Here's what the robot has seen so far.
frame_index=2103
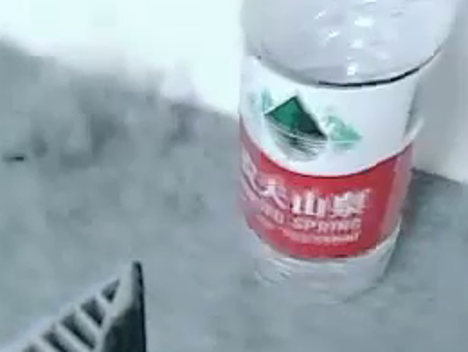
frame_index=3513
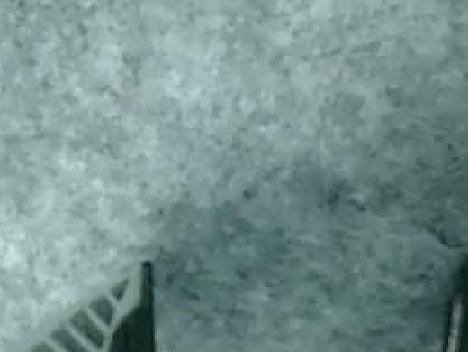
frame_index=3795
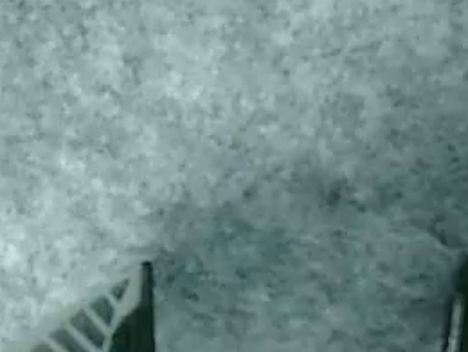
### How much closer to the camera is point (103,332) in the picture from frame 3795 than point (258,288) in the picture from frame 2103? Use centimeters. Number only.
19.4

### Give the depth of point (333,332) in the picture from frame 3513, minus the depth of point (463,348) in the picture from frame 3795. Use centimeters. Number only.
2.5

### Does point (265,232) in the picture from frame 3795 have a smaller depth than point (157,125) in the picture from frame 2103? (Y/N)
Y

